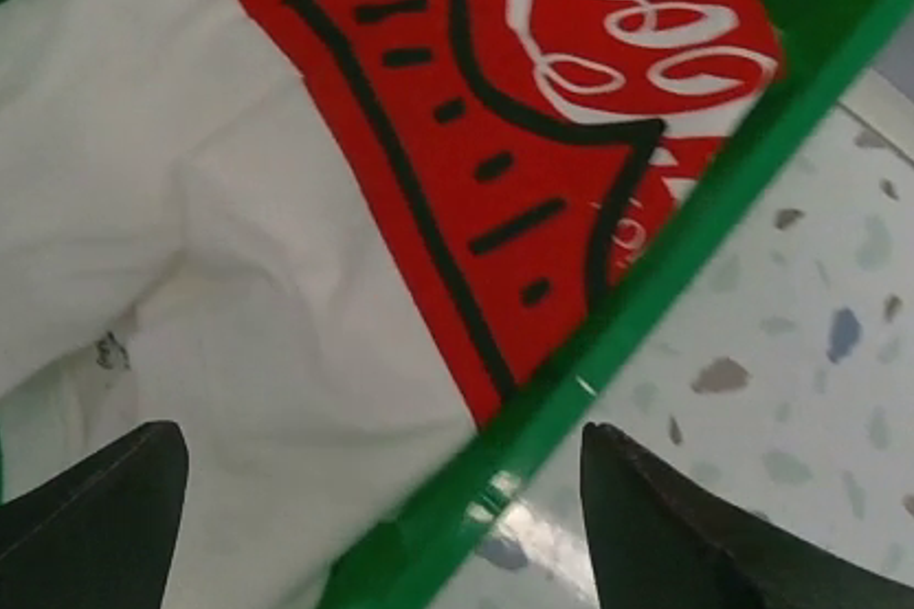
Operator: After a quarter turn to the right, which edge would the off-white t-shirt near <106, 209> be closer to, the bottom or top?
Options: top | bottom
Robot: top
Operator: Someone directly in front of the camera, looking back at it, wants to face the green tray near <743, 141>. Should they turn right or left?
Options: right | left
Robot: left
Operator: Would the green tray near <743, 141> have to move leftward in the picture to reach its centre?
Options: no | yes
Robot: yes
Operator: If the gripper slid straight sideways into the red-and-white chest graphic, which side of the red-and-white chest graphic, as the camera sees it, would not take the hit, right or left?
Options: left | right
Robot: right
